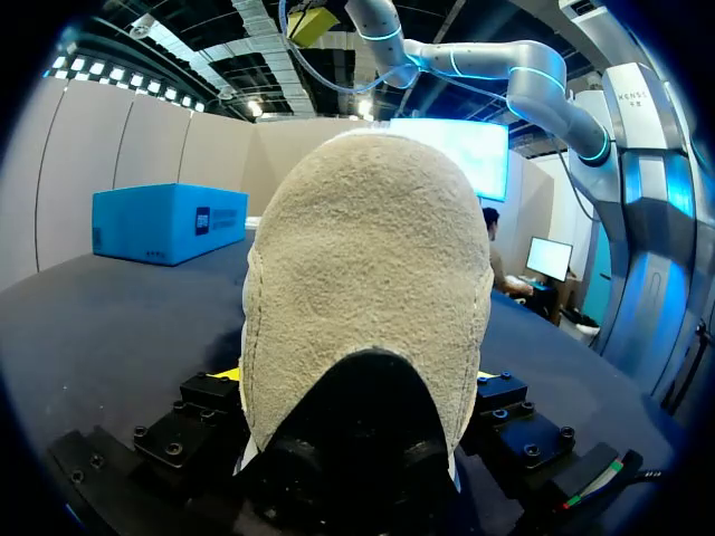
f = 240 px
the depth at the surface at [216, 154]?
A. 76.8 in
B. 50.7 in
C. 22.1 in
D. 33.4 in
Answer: A
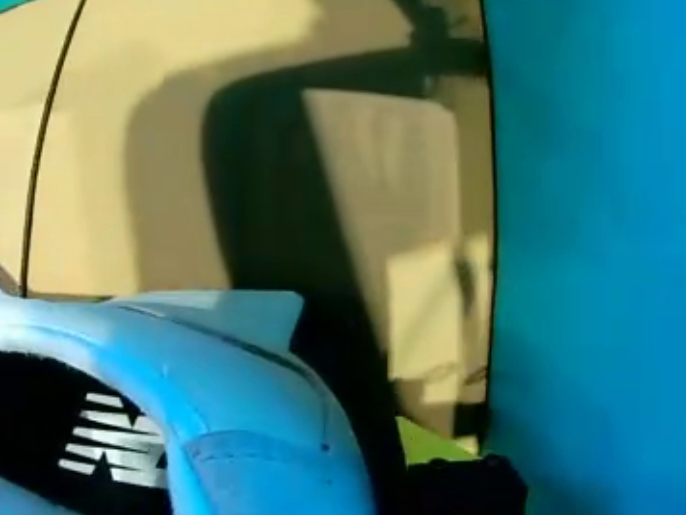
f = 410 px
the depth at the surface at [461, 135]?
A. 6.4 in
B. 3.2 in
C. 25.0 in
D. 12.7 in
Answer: A
